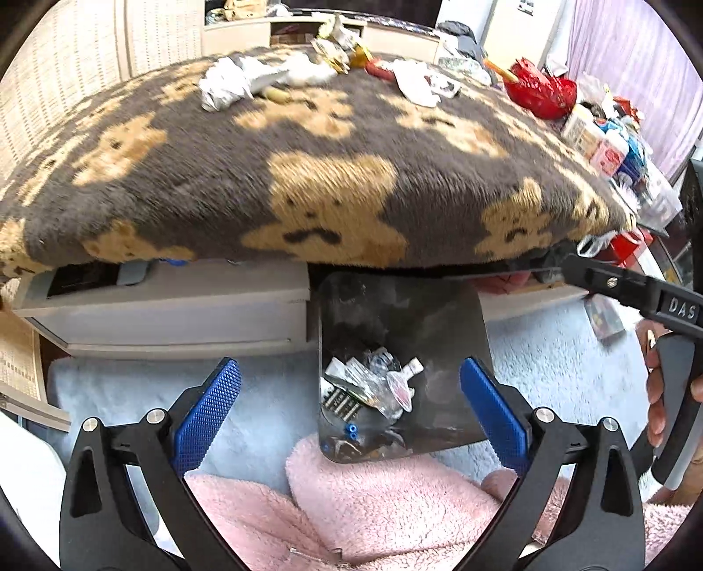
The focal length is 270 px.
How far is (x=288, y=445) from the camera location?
384 millimetres

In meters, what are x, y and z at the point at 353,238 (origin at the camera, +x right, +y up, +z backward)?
(0.001, 0.033, -0.199)

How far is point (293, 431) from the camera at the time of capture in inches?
15.68

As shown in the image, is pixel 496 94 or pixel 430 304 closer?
pixel 430 304

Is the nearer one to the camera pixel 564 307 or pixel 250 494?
pixel 250 494

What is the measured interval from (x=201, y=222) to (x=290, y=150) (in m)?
0.072

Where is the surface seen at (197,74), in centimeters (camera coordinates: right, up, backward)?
(-23.5, 31.6, -26.7)

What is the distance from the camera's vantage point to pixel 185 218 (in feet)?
0.461

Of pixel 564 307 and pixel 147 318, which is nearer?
pixel 147 318

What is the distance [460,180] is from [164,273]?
0.321m

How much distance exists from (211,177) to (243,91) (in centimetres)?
12.2

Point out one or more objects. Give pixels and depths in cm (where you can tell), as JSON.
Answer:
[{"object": "white wrapper", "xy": [417, 84], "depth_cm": 24.6}, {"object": "red bag", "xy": [540, 92], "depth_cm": 38.7}, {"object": "dark metal bin", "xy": [417, 316]}, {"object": "bear-patterned blanket", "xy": [351, 176], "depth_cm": 15.7}]

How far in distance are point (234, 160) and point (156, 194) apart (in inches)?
2.15

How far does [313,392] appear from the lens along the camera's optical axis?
441mm

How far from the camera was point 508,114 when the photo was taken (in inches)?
12.73

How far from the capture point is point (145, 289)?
0.254 meters

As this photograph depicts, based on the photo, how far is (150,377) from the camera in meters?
0.391

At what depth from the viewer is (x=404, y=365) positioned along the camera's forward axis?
43.7 cm
